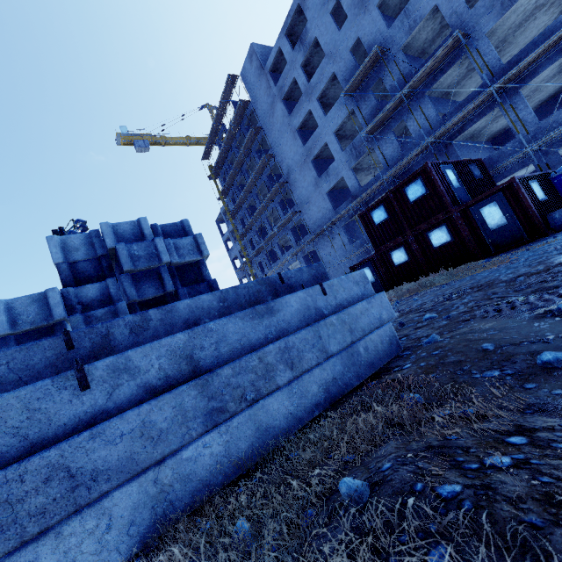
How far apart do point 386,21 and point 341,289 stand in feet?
94.5

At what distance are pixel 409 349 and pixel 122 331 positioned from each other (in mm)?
3096

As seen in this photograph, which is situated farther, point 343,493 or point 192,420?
point 192,420

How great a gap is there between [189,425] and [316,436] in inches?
35.7

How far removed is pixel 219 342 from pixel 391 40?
27.2 meters

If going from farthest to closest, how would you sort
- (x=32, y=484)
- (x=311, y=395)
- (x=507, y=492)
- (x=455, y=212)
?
1. (x=455, y=212)
2. (x=311, y=395)
3. (x=32, y=484)
4. (x=507, y=492)

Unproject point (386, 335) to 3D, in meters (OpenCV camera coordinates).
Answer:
(1.29, 0.67, 3.44)

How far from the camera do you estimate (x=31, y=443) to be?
158 cm

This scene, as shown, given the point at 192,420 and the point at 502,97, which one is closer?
the point at 192,420

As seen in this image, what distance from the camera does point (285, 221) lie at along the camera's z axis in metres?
35.2

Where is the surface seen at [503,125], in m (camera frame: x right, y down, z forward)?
(17.14, -12.00, 21.64)

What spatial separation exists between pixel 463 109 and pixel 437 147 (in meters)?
3.34

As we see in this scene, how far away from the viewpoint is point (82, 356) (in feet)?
7.66

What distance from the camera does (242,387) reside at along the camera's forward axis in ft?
7.50

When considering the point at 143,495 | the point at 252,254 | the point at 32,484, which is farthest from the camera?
the point at 252,254

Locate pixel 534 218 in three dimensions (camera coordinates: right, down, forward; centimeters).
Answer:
(967, -240, 1073)

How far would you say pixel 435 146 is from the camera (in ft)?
65.5

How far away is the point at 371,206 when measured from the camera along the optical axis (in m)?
16.5

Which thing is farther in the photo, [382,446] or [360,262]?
[360,262]

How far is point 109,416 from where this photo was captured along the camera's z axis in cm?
181

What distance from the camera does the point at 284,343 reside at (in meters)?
2.64

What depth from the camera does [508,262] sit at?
25.5ft

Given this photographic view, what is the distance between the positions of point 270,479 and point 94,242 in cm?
356
